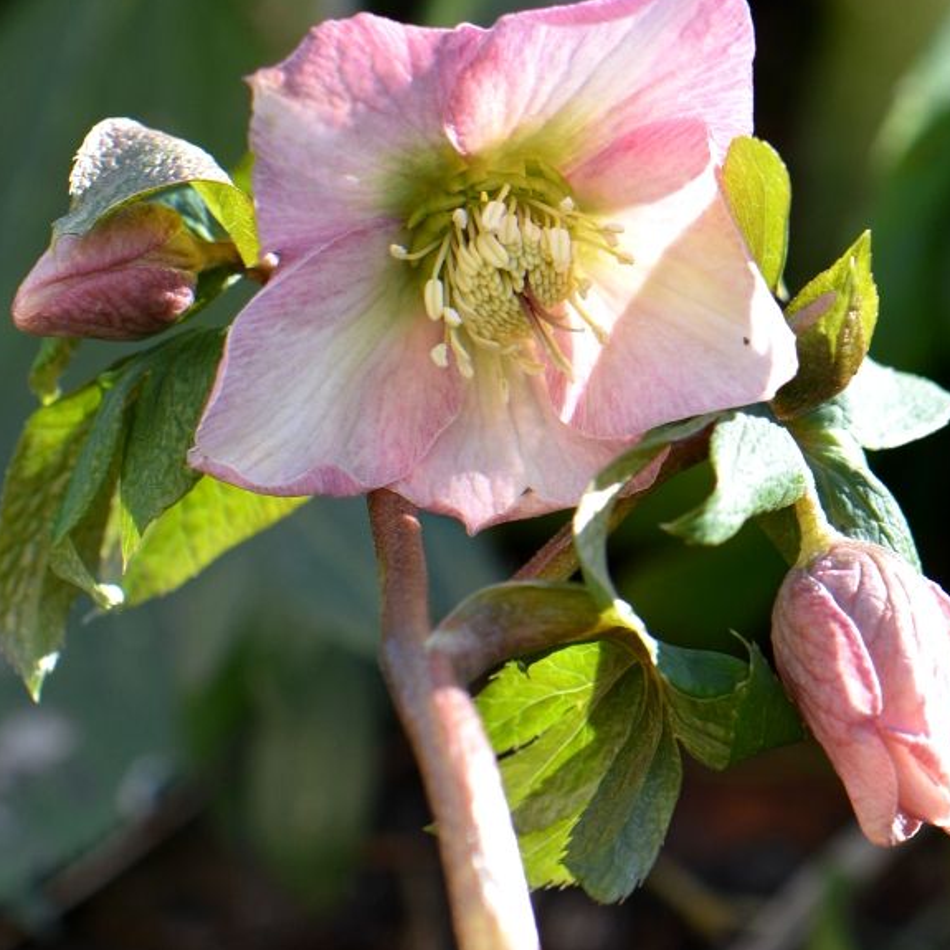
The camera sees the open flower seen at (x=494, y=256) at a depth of 0.322m.
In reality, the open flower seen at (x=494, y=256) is 0.067m wide.
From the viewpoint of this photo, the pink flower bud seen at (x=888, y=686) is 0.295m away.
